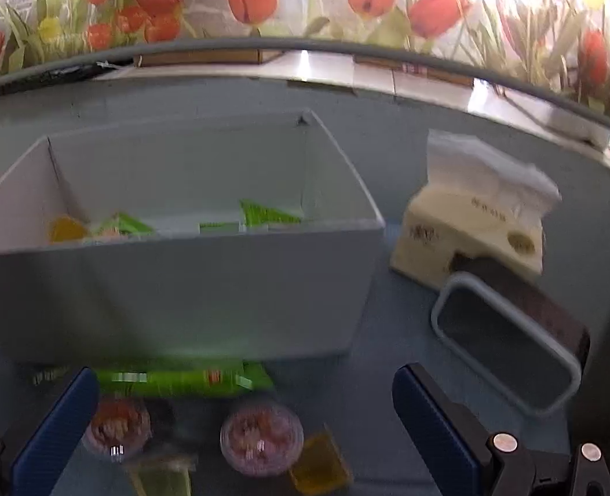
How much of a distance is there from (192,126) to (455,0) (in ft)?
1.128

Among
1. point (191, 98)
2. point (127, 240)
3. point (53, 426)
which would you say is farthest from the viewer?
point (191, 98)

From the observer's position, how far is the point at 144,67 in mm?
493

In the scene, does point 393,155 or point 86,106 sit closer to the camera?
point 393,155

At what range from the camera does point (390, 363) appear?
10.32 inches

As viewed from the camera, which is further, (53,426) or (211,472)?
(211,472)

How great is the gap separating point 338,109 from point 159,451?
421 mm

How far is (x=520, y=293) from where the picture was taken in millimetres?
234

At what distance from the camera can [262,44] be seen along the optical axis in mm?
386

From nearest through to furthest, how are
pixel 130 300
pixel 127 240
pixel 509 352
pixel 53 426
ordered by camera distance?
1. pixel 53 426
2. pixel 127 240
3. pixel 130 300
4. pixel 509 352

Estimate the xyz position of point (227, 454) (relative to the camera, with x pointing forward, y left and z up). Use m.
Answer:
(0.170, 0.039, -0.114)

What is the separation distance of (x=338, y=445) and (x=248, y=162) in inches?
11.08

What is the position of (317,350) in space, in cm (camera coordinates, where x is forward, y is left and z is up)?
(25.7, -1.1, -7.5)

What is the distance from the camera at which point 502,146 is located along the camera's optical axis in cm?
40.8

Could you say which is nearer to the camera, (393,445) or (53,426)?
(53,426)

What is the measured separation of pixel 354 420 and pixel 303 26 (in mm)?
412

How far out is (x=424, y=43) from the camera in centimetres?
36.3

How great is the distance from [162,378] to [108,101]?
51.5 cm

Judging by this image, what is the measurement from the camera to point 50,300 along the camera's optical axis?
0.178m

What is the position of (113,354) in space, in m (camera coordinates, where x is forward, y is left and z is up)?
(0.221, 0.135, -0.077)

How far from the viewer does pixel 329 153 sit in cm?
28.8

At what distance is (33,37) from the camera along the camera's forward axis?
14.92 inches

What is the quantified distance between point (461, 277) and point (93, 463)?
0.290m
